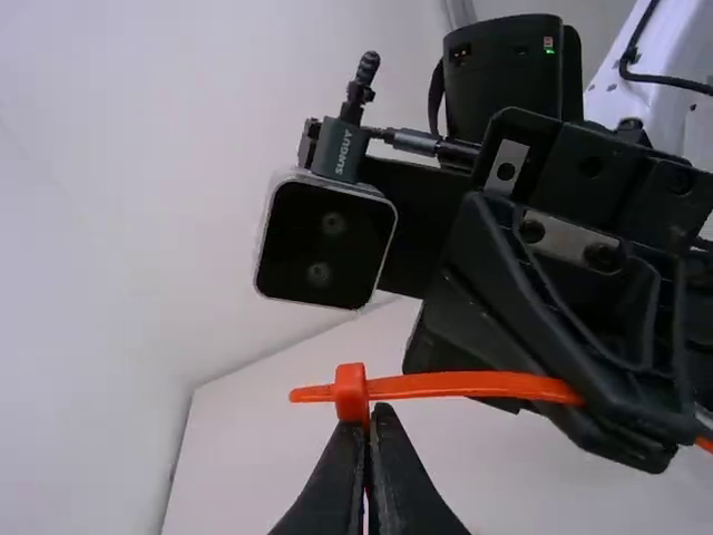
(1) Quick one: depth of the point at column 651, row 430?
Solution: 0.08 meters
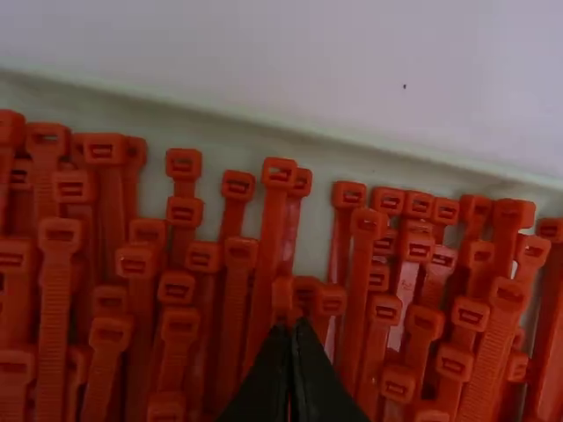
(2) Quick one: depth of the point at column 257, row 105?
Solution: 0.11 meters
